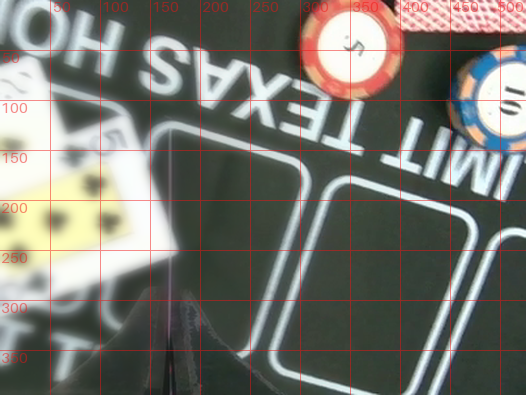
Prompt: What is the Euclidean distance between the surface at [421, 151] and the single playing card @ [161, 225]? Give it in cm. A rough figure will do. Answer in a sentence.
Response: It's about 12 centimeters.

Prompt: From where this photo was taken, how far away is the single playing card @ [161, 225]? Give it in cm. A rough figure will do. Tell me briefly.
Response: Roughly 24 centimeters.

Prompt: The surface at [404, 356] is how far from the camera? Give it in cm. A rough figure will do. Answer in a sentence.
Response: That's 27 centimeters.

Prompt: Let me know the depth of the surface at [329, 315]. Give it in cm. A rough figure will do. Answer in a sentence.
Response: I'd estimate 26 centimeters.

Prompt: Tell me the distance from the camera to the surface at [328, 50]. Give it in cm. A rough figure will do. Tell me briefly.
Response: Estimated at 23 centimeters.

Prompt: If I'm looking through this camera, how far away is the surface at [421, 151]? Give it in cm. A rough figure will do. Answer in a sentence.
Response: That's 26 centimeters.

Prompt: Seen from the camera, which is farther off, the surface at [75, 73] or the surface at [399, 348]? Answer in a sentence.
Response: I'd go with the surface at [399, 348].

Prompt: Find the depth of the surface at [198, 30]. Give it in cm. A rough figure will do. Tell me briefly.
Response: Close to 23 centimeters.

